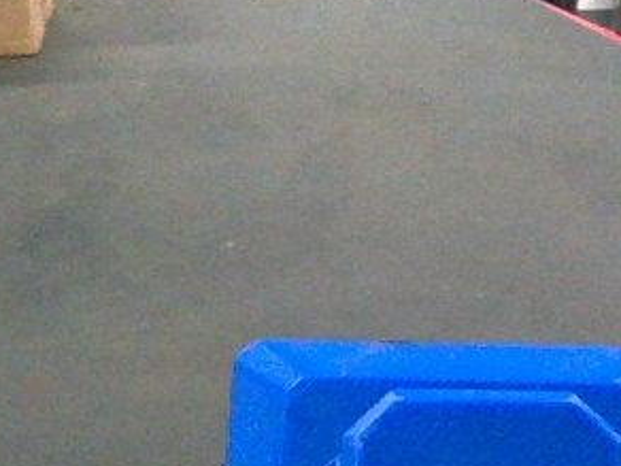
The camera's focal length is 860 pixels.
- Compare the depth of the point at (260, 188) and the point at (84, 422). Which is farther?
A. the point at (84, 422) B. the point at (260, 188)
- B
- The point at (515, 405) is how far from the camera?
A. 42 mm B. 71 mm C. 121 mm
- B
- Not the pixel distance, the real one: how far is the point at (84, 422) from the point at (485, 364)?
A. 402 mm B. 816 mm C. 1657 mm
- A
- For this image, is the point at (260, 286) less than 200 mm away from the camera?
A. No B. Yes
- A
- Find the distance between the point at (105, 326) and the point at (526, 309).
A. 89 mm B. 153 mm C. 265 mm
- C
- Is the point at (526, 309) at a shallower depth than the point at (485, 364)?
A. Yes B. No
- B
